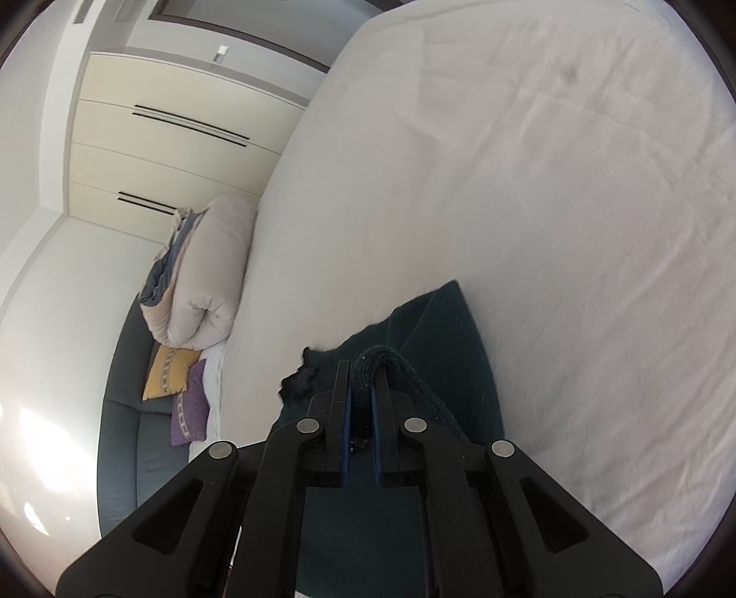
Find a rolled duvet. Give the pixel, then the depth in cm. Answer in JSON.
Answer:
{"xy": [207, 275], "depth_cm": 118.9}

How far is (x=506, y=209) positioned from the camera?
0.721 feet

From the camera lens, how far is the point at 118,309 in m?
1.77

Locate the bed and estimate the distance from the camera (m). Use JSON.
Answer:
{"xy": [552, 206], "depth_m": 0.182}

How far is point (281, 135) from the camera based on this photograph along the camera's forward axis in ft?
6.66

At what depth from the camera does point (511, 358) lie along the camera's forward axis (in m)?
0.19

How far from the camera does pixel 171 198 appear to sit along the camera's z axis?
2.13 meters

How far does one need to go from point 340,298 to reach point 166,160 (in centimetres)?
251.8

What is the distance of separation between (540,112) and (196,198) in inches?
110.03

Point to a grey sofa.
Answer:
[119,437]

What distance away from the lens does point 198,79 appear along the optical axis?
1.44 metres

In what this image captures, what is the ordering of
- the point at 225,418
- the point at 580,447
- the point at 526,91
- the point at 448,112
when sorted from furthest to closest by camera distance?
the point at 225,418 → the point at 448,112 → the point at 526,91 → the point at 580,447

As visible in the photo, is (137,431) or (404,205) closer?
(404,205)

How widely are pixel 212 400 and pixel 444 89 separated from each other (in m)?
1.60

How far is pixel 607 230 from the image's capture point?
14.1 centimetres

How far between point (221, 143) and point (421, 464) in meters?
2.61

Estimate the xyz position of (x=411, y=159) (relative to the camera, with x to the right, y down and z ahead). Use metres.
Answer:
(0.063, -0.194, 0.358)

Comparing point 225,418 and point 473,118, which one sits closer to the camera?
point 473,118

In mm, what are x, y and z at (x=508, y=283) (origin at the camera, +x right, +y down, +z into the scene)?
(114, -14, 207)

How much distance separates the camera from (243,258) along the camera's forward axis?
135.0cm

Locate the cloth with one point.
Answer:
(299,382)
